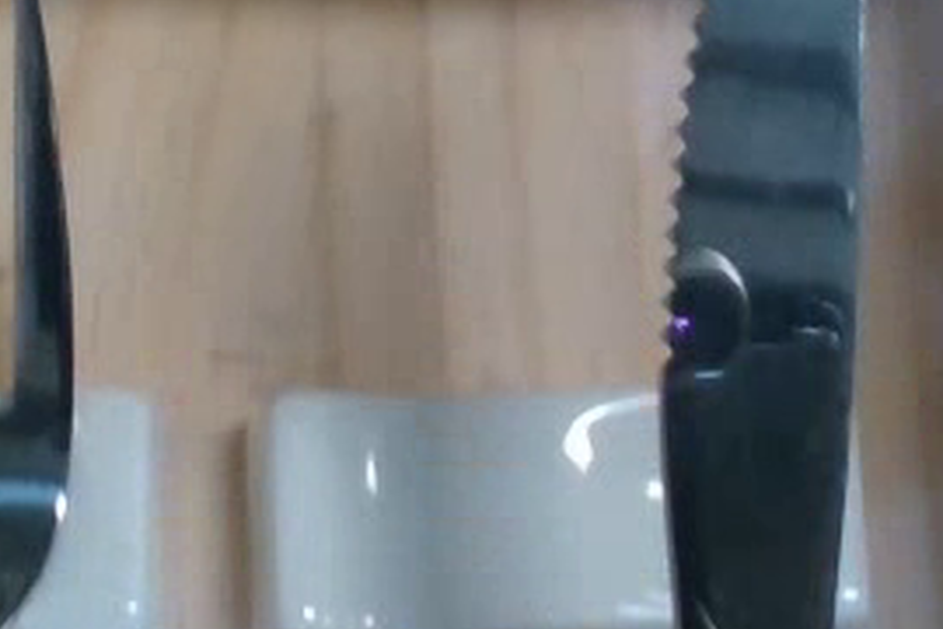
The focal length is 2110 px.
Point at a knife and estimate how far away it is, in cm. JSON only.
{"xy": [766, 228], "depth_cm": 17.7}
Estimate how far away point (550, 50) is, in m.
0.289
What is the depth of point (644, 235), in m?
0.285
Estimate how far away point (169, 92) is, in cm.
28.3
